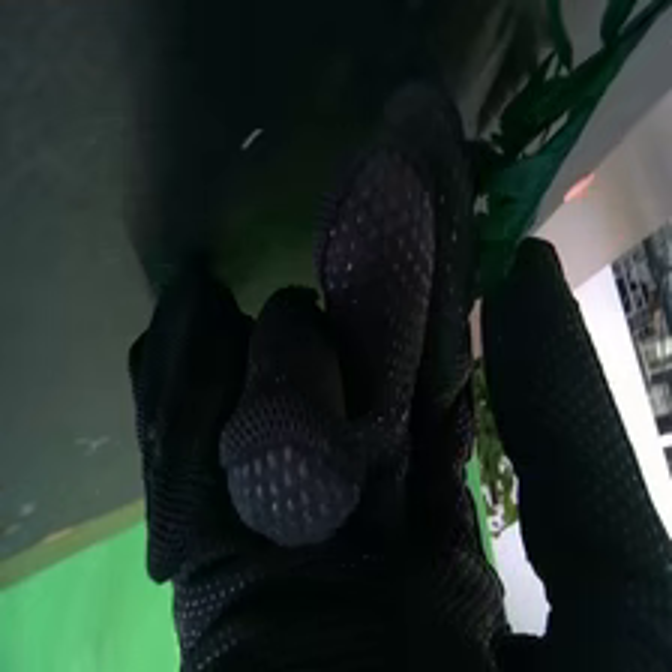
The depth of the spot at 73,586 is 103.0 cm.
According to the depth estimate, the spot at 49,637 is 99.9 cm from the camera.
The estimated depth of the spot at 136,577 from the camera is 107.1 cm.
